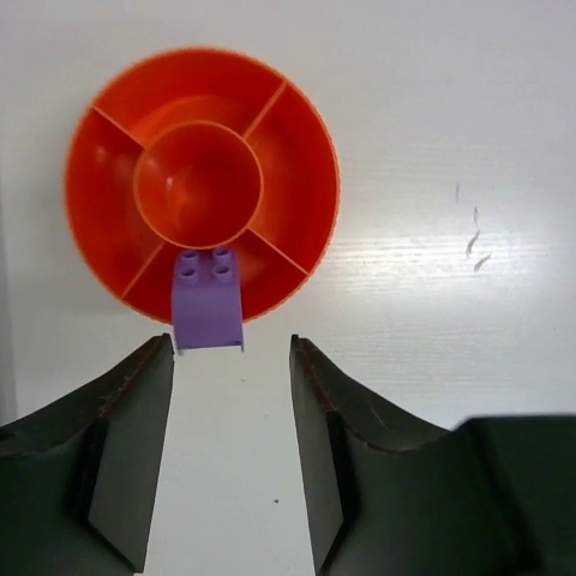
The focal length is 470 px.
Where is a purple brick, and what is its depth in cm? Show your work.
Location: (207, 317)
Opposite edges: (172, 301), (240, 297)
Size in the image = sqrt((240 - 172)**2 + (301 - 297)**2) = 68 px
Physical size ~ 3.2 cm
Depth = focal length * physical size / size in the image = 470 * 3.2 / 68 = 22.1 cm
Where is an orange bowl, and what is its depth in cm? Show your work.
Location: (202, 153)
Opposite edges: (65, 188), (338, 180)
Size in the image = sqrt((338 - 65)**2 + (188 - 180)**2) = 273 px
Physical size ~ 14.7 cm
Depth = focal length * physical size / size in the image = 470 * 14.7 / 273 = 25.3 cm
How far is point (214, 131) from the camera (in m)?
0.233
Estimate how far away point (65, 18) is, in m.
0.330
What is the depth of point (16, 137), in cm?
33.7
